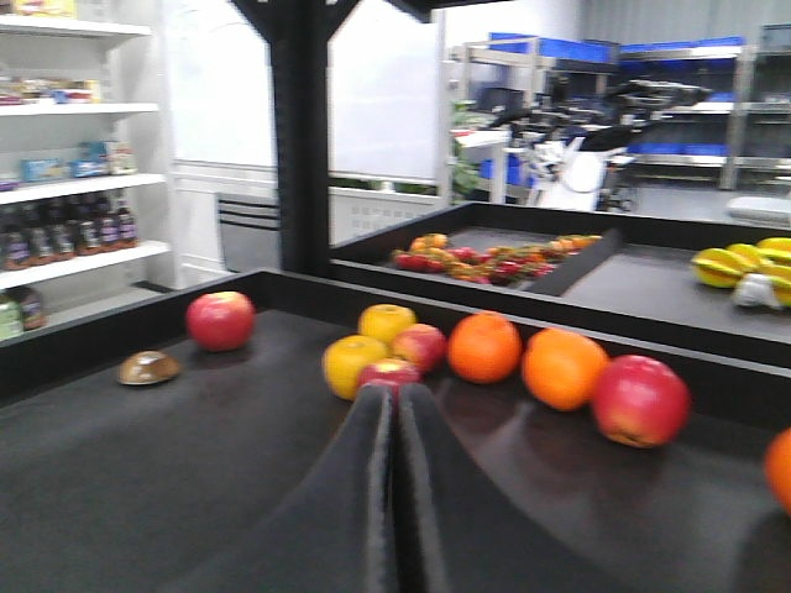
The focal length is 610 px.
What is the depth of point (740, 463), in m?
0.636
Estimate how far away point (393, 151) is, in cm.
171.9
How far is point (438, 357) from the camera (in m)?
0.828
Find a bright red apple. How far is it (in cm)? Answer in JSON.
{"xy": [422, 345], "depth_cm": 81.7}
